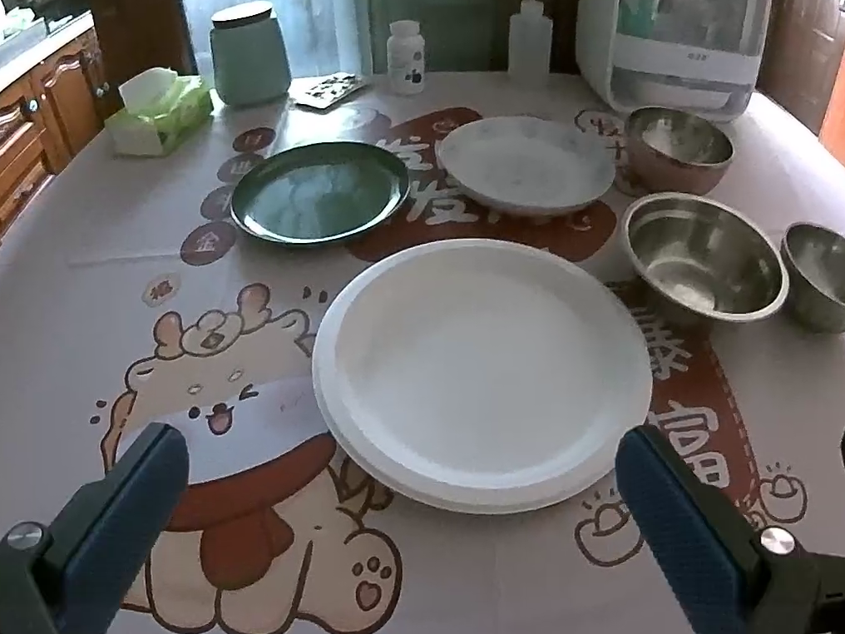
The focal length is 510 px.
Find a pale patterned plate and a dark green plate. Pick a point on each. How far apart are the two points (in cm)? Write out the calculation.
Pale patterned plate: at (526, 164), depth ≈ 51.9 cm
Dark green plate: at (319, 193), depth ≈ 49.8 cm
Gap across the image ≈ 21.6 cm
Depth gap = 51.9 - 49.8 = 2.1 cm
Total distance = √(gap across the image² + depth gap²) = √(21.6² + 2.1²) = 21.7 cm
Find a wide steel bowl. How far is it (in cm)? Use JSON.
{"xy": [704, 257], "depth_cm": 39.6}
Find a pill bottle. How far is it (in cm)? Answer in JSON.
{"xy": [407, 57], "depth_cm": 64.0}
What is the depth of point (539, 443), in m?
0.30
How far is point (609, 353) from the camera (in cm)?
33.7
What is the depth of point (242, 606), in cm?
23.2
